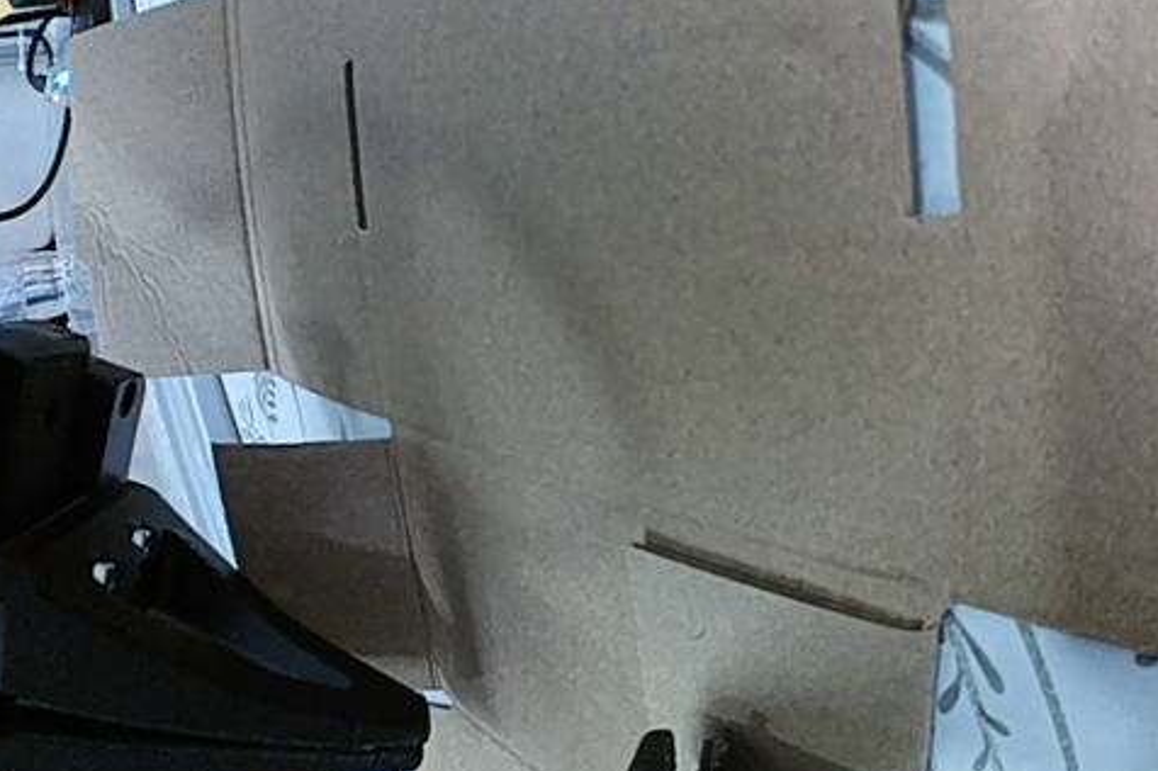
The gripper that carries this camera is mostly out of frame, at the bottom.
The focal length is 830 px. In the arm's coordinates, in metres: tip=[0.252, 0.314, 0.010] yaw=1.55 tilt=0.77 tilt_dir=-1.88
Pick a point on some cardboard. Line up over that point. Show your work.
Cardboard: at (555, 86)
Where the gripper would land: (720, 741)
Gap right in the image ≈ -0.024 m
Gap up in the image ≈ 0.080 m
Image right, in the arm's axes = (cos(yaw), sin(yaw)) = (cos(1.55), sin(1.55)) = (0.021, 1.000)
Image up, in the arm's axes = (-sin(yaw), cos(yaw)) = (-1.000, 0.021)
Move = gap right × image right + gap up × image up = -0.024 × (0.021, 1.000) + 0.080 × (-1.000, 0.021) = (-0.081, -0.022) m
Goal = tip + move = (0.252, 0.314) + (-0.081, -0.022) = (0.171, 0.292) m
Distance to move = √((-0.081)² + (-0.022)²) = 0.084 m
Lined up to begin with (within 0.02 m)? 0.084 ≥ 0.02, so no
